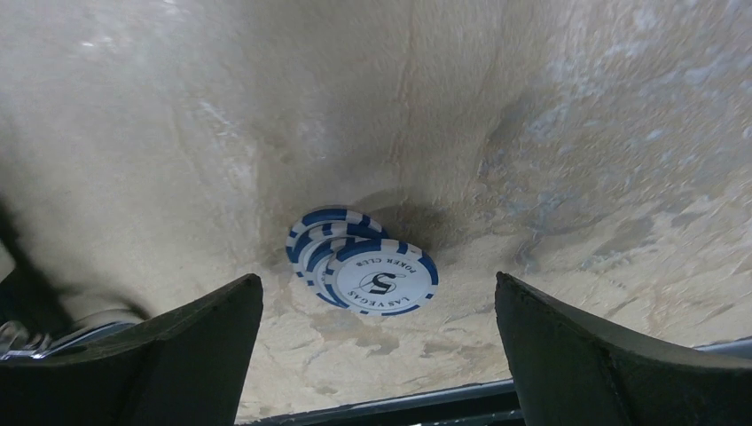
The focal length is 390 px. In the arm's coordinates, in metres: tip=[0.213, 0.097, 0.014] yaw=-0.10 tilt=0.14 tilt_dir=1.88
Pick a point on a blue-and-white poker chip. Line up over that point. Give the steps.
Blue-and-white poker chip: pixel (382, 272)
Spot straight below the gripper: (378, 286)
Gap right in the picture ≈ 0.003 m
Gap up in the picture ≈ 0.013 m
Picture right, in the arm's axes = (cos(yaw), sin(yaw)) = (cos(-0.10), sin(-0.10)) = (0.995, -0.100)
Picture up, in the arm's axes = (-sin(yaw), cos(yaw)) = (0.100, 0.995)
Move = gap right · picture right + gap up · picture up = 0.003 · (0.995, -0.100) + 0.013 · (0.100, 0.995) = (0.004, 0.013) m
Target = tip + move = (0.213, 0.097) + (0.004, 0.013) = (0.217, 0.110) m
Distance to move = √(0.004² + 0.013²) = 0.014 m
Lined up already (within 0.02 m)? 0.014 < 0.02, so yes
